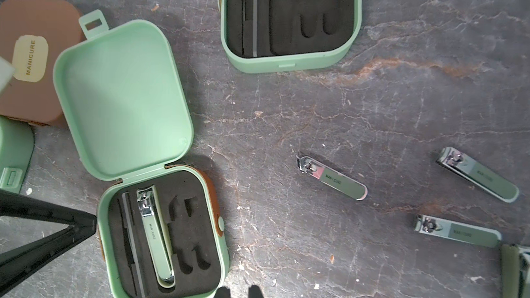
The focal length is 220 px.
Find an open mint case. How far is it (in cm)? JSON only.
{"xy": [166, 240], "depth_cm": 20.1}
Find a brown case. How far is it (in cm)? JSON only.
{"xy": [32, 60], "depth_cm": 20.9}
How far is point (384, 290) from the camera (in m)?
0.176
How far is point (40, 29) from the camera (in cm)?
20.9
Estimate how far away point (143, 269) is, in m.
0.203
